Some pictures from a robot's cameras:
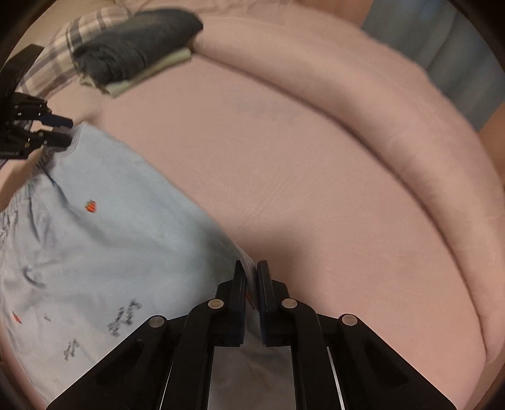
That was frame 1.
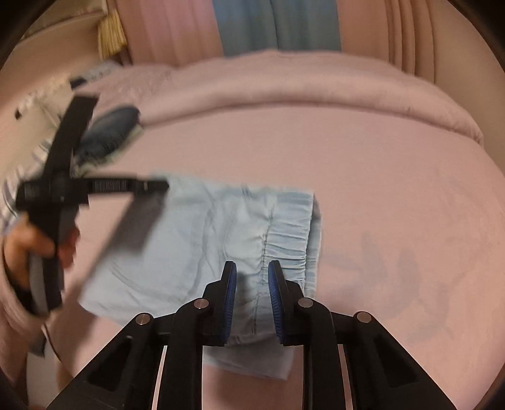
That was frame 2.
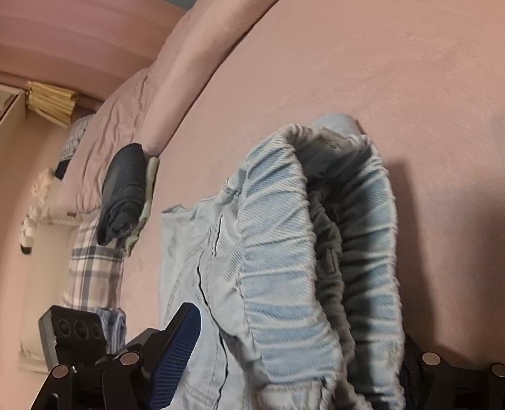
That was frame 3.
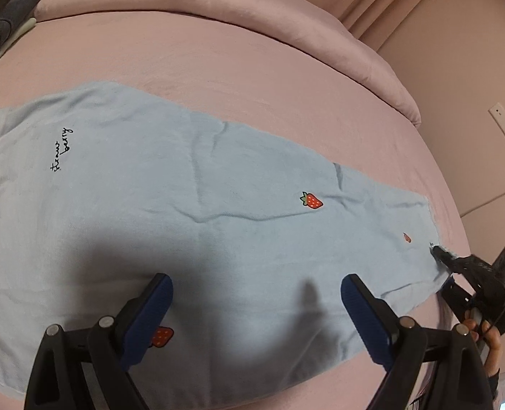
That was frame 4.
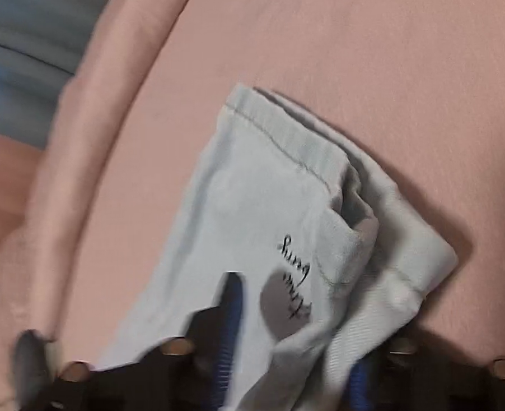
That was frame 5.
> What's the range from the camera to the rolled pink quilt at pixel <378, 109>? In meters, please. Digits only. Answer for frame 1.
0.179
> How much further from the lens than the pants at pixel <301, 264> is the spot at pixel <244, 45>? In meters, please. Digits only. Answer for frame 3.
0.310
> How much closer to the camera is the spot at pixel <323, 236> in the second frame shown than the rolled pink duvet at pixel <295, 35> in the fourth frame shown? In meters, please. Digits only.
0.180
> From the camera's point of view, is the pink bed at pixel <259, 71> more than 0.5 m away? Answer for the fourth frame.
no
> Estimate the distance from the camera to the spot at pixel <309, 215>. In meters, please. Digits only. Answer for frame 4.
0.167
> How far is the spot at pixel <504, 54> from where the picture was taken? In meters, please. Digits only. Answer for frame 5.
0.080
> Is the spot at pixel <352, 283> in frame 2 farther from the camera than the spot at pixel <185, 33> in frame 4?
no
